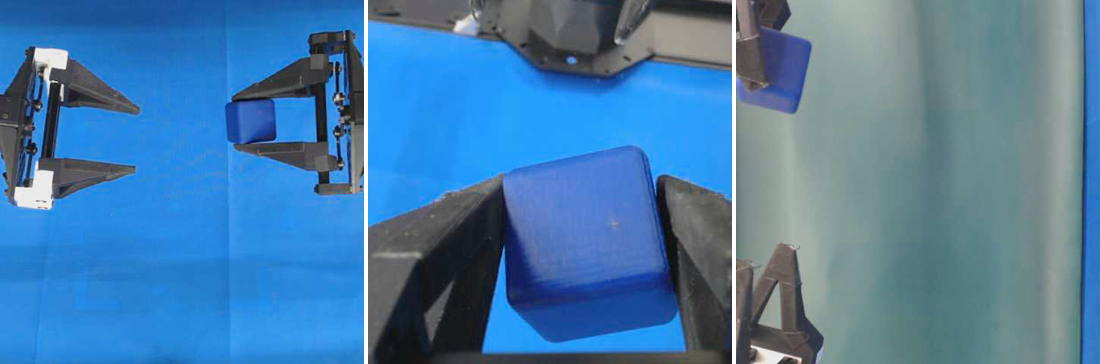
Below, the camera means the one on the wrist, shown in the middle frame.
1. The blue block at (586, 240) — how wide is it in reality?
The estimated width of the blue block at (586, 240) is 3.6 cm.
